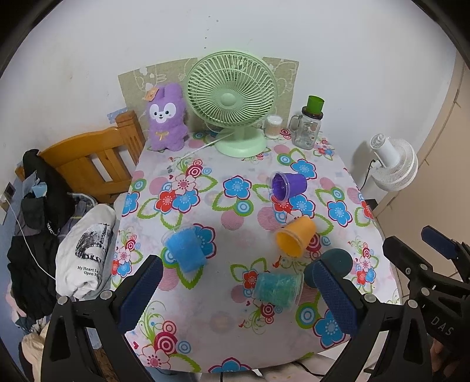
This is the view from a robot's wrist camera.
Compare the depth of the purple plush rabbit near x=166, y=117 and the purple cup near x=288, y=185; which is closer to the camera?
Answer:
It looks like the purple cup is nearer.
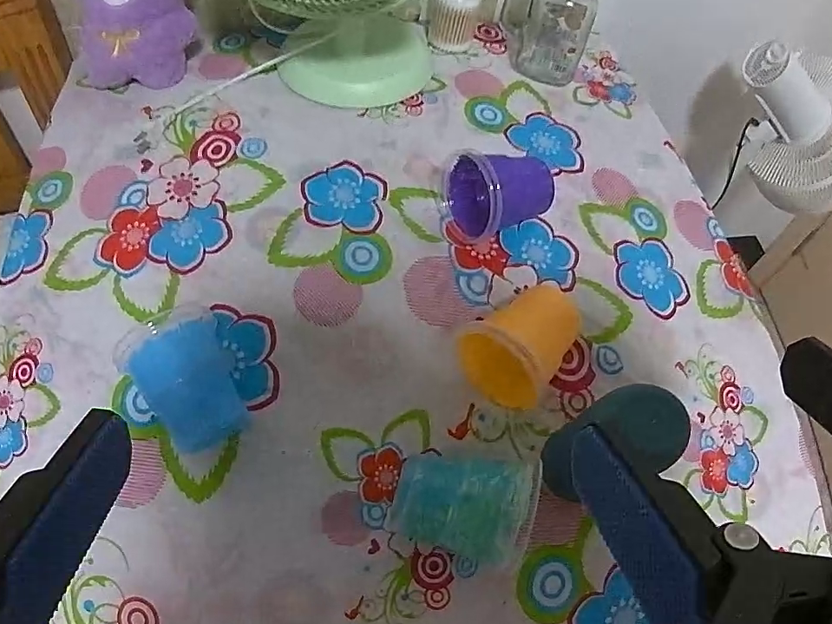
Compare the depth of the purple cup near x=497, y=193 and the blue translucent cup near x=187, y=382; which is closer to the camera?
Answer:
It looks like the blue translucent cup is nearer.
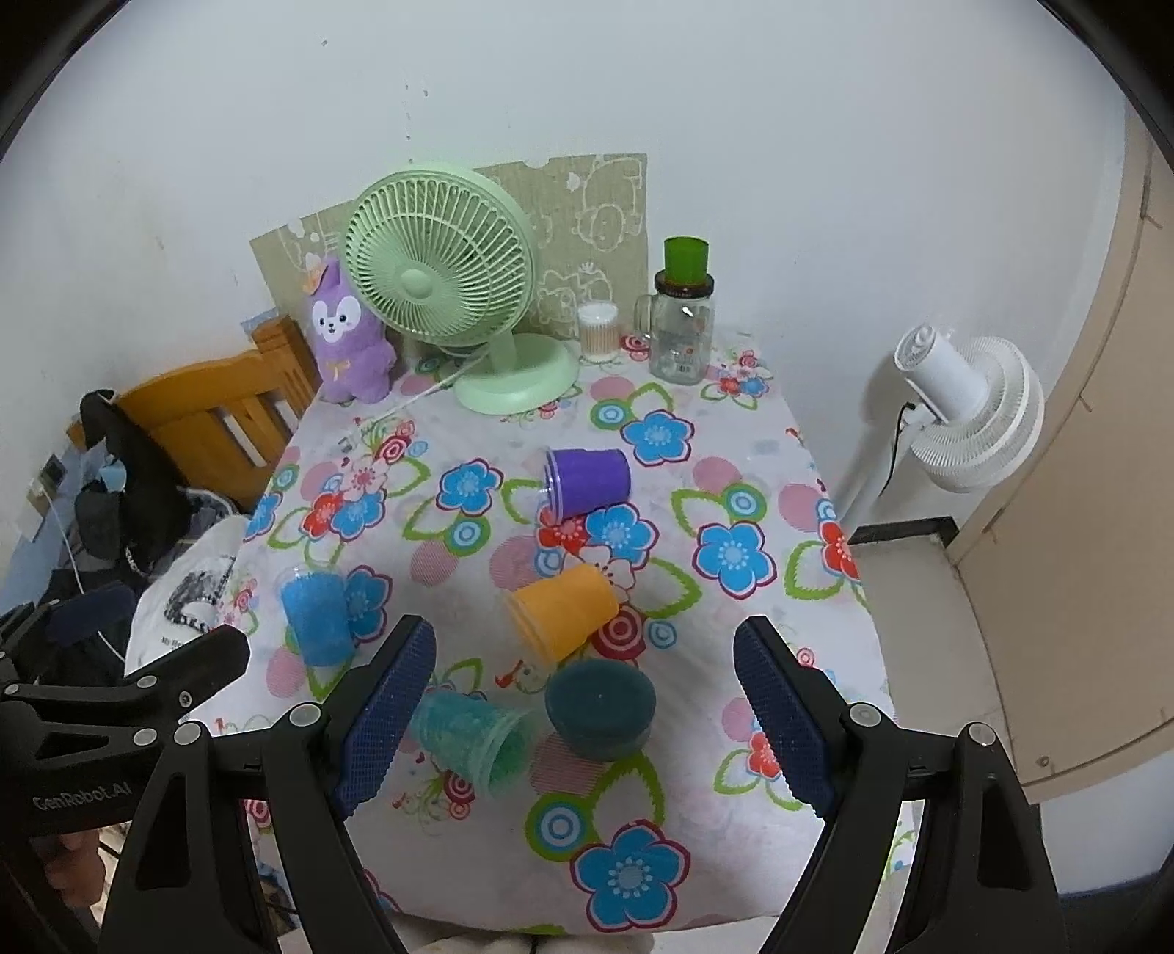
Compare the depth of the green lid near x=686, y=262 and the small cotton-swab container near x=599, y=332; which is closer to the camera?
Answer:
It looks like the green lid is nearer.
